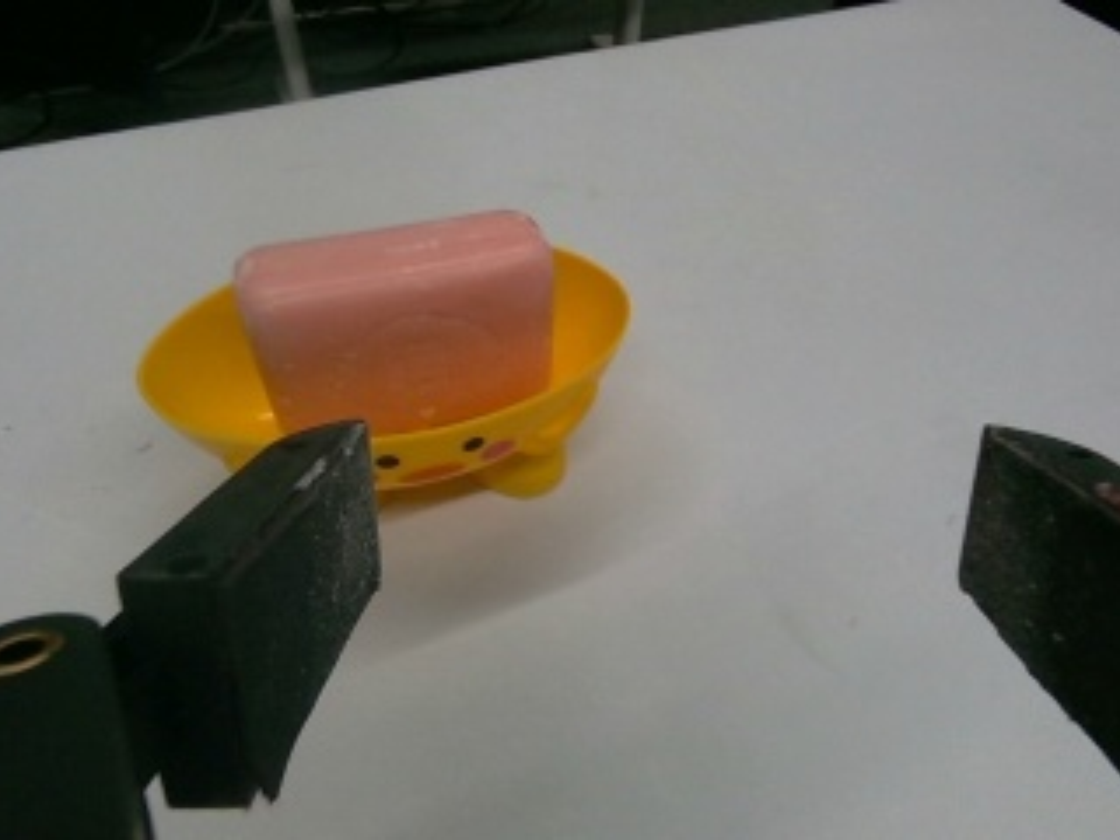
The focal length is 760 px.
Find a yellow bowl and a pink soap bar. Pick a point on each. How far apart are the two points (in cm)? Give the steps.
Yellow bowl: at (498, 446), depth ~ 19.6 cm
Pink soap bar: at (397, 313), depth ~ 18.3 cm
Difference across the image ~ 4.0 cm
Depth difference = 19.6 - 18.3 = 1.3 cm
Distance = sqrt(difference across the image**2 + depth difference**2) = sqrt(4.0**2 + 1.3**2) = 4.2 cm
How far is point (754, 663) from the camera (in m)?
0.208
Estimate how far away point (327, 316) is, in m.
0.178
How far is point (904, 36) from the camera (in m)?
0.481
